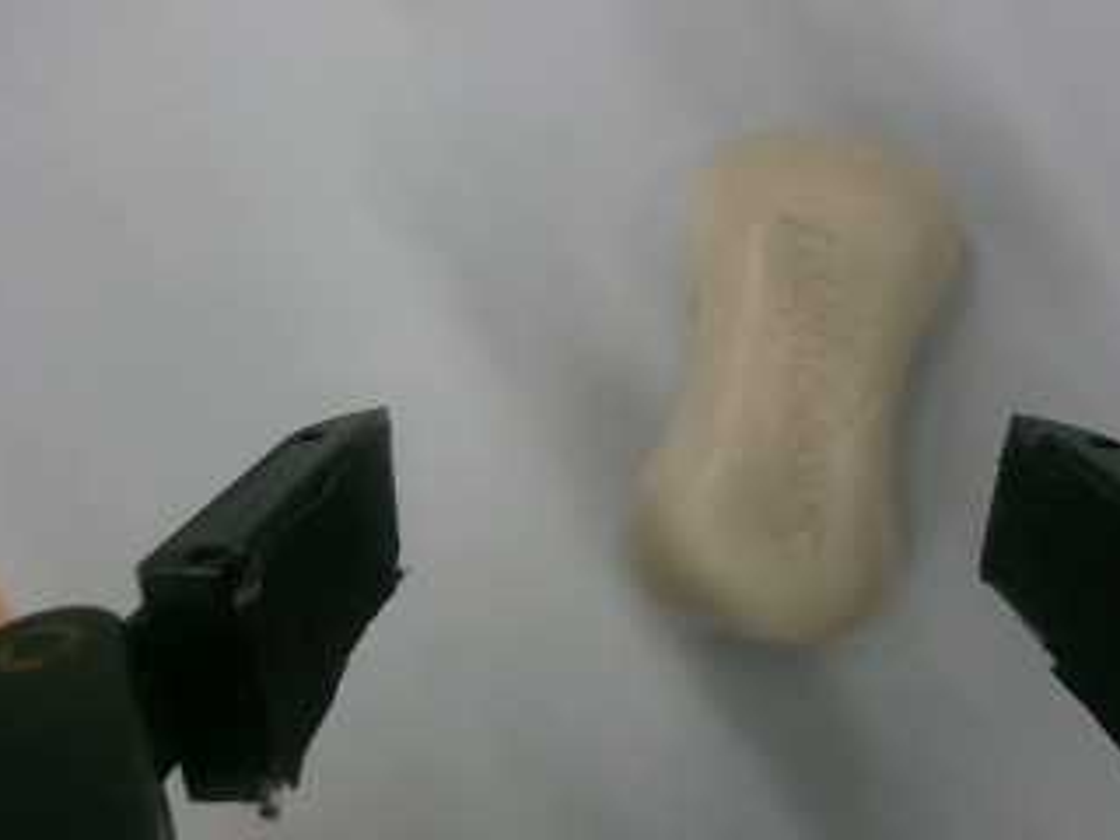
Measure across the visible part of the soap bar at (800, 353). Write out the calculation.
Real span ≈ 9.3 cm
Opposite edges: (741, 630), (846, 141)
Span in the image = √((846 - 741)² + (630 - 141)²) = 500 px
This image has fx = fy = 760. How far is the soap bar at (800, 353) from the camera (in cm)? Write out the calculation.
Depth = focal length · real span / span in the image = 760 · 9.3 / 500 = 14.1 cm
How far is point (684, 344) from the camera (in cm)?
16.4
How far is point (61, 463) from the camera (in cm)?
17.0
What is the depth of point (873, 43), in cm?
16.1
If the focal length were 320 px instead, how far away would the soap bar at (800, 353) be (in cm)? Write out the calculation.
Depth = focal length · real span / span in the image = 320 · 9.3 / 500 = 6.0 cm
